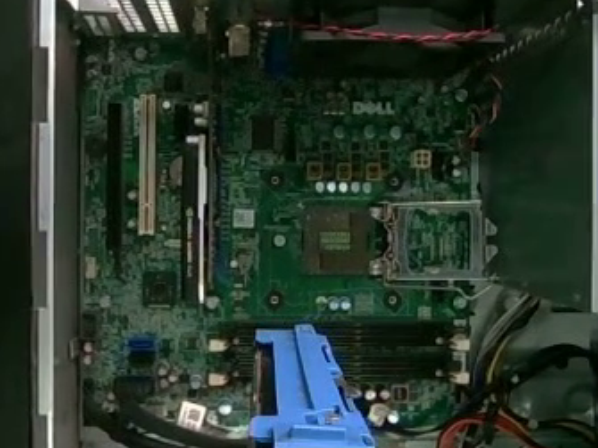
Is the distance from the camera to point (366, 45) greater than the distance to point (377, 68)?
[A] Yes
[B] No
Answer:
B
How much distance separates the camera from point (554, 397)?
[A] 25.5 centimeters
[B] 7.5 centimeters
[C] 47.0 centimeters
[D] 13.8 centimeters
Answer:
C
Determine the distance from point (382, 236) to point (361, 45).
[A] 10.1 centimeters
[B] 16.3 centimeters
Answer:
B
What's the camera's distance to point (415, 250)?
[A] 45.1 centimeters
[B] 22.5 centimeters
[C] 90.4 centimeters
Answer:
A
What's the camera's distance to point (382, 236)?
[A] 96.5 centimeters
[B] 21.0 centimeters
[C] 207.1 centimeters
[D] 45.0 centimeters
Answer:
D
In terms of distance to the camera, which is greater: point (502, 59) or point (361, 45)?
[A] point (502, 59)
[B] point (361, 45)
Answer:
A
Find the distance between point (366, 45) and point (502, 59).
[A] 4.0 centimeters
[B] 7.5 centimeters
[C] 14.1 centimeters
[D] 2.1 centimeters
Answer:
C
